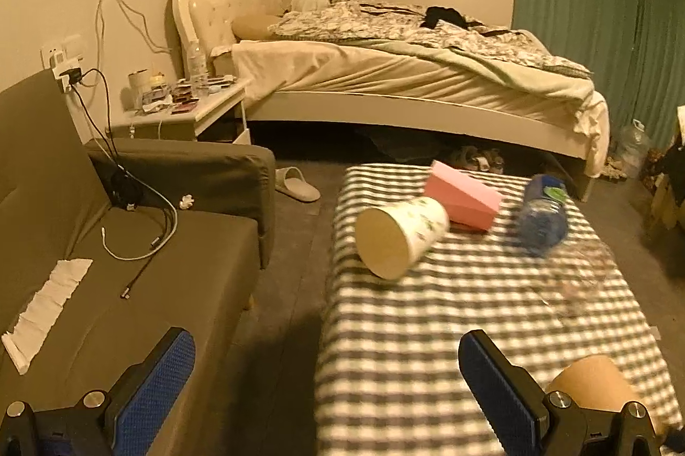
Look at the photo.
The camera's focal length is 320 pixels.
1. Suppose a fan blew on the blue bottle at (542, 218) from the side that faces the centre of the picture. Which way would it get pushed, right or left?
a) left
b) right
b)
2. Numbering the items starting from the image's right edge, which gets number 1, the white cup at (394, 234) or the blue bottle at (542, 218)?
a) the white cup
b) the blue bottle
b)
